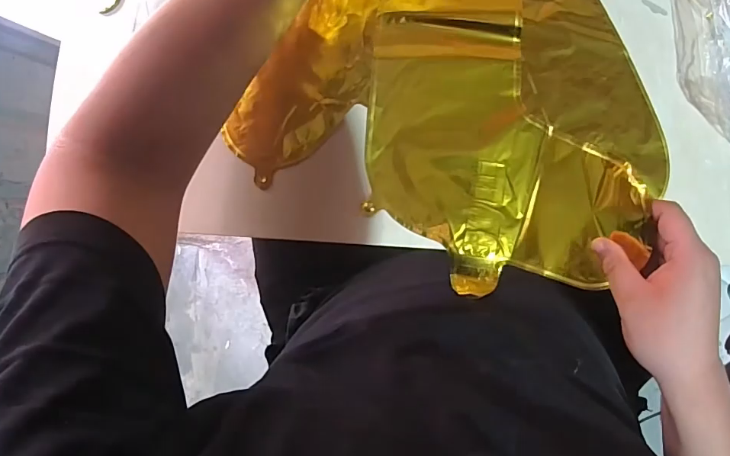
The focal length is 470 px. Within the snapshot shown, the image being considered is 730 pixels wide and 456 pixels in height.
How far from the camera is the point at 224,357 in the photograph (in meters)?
1.29

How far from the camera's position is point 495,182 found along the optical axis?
1.223 ft

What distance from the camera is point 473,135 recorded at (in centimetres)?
37.3

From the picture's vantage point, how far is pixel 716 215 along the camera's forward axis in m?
0.35

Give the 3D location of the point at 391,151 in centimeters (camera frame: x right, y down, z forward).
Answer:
(2.2, -6.3, 38.4)

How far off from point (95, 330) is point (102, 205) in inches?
2.74

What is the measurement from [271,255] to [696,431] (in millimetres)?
521

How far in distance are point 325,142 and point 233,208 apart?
9.9cm

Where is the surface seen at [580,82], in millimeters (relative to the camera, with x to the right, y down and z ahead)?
(185, -127, 360)

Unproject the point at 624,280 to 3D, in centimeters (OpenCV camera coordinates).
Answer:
(19.2, 3.8, 30.9)

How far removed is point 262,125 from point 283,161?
0.127ft

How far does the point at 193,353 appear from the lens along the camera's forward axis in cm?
131.6

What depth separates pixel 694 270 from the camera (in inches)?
10.37

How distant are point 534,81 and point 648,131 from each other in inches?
4.53

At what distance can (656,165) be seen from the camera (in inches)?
14.03

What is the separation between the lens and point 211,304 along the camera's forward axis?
129.3 centimetres

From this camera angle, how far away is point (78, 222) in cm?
21.4

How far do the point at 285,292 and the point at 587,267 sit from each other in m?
0.38
